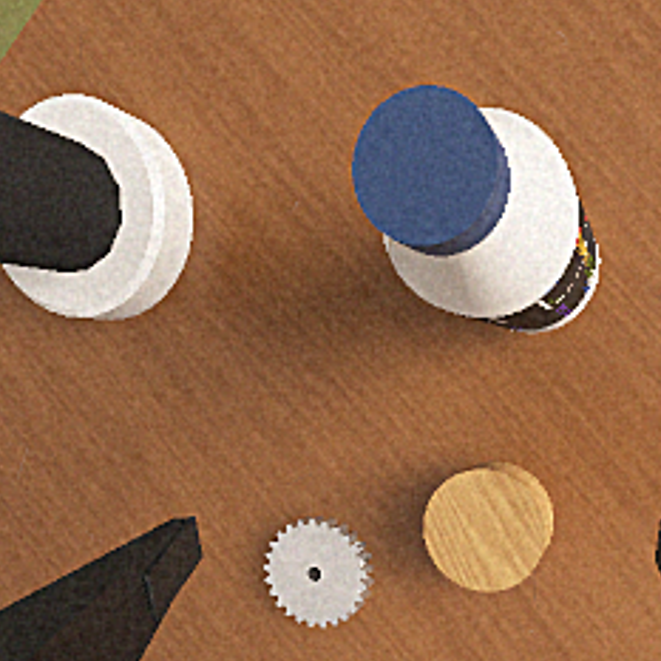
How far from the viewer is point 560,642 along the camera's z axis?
0.785ft

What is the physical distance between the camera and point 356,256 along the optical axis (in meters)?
0.288

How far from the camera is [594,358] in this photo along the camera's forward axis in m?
0.241

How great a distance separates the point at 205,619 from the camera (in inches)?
12.39

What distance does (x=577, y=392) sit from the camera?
243mm

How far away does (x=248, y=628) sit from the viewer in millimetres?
304

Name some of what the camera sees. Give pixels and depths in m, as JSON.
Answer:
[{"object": "cylinder", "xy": [489, 526], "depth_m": 0.234}, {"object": "bottle", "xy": [458, 197], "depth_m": 0.134}, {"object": "gear", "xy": [327, 557], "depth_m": 0.278}]
